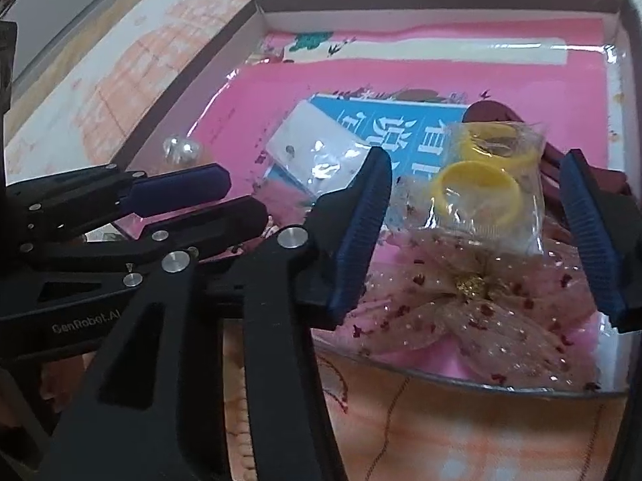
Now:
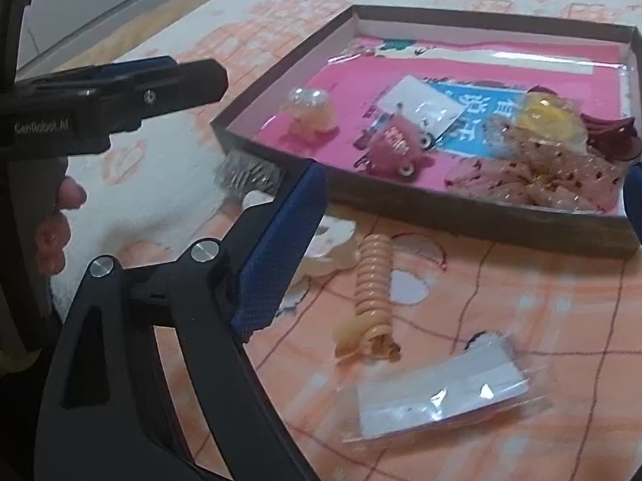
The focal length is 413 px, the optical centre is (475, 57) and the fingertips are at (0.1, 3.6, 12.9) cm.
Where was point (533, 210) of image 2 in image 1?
[451, 377]
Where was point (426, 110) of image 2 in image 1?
[322, 153]
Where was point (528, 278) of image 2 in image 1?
[456, 432]
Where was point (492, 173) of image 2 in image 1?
[387, 294]
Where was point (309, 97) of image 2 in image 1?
[180, 152]
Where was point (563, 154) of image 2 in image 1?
[502, 257]
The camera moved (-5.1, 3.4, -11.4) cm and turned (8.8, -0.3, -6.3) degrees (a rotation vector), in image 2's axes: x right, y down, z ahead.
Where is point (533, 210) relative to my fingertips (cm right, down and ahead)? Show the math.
In image 1: (451, 377)
Lens distortion: too large to triangulate
Depth ≈ 19.5 cm
Right of the camera ≈ 2.9 cm
Down from the camera ≈ 7.7 cm
From the fingertips = (right, down, depth) - fingertips = (2.9, 7.7, 19.5) - (0.1, 3.6, 12.9) = (2.8, 4.1, 6.6) cm
Between the fingers? no
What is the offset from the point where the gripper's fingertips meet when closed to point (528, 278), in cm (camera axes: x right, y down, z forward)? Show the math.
In image 1: (456, 432)
Lens distortion: too large to triangulate
Depth ≈ 19.5 cm
Right of the camera ≈ 2.8 cm
Down from the camera ≈ 11.7 cm
From the fingertips = (right, down, depth) - fingertips = (2.8, 11.7, 19.5) - (0.1, 3.6, 12.9) = (2.7, 8.1, 6.6) cm
Between the fingers? no
